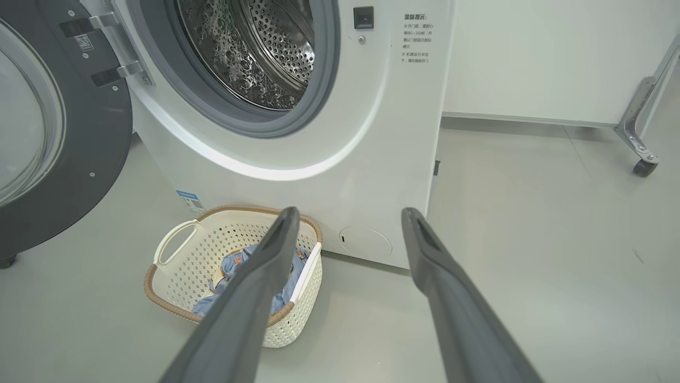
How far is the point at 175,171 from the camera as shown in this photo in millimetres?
560

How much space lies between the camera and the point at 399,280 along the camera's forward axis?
0.562 metres

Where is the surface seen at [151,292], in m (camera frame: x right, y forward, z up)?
(-0.295, 0.415, -0.130)

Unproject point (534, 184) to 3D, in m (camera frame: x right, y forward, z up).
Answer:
(0.550, 0.738, 0.071)

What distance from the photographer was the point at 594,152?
817 mm

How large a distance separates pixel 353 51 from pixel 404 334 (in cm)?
45.6

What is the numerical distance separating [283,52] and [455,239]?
620 millimetres

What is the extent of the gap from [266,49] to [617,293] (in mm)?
931

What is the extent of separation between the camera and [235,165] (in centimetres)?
50.3

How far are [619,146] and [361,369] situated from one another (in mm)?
1072

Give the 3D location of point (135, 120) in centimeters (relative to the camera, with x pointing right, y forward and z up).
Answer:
(-38.6, 50.0, 17.0)

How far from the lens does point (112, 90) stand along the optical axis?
1.348 ft

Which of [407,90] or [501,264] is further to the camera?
[501,264]

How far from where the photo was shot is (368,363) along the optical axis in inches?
17.80

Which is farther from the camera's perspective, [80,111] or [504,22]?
[504,22]

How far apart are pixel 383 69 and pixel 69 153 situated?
0.468 meters

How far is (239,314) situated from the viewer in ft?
0.218

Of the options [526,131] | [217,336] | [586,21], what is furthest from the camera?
[526,131]

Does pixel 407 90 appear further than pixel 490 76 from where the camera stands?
No

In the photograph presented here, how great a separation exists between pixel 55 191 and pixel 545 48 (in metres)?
1.148

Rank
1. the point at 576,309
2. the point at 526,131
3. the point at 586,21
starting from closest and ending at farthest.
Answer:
the point at 576,309 → the point at 586,21 → the point at 526,131

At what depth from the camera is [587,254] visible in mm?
559

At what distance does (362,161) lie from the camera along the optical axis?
393 mm
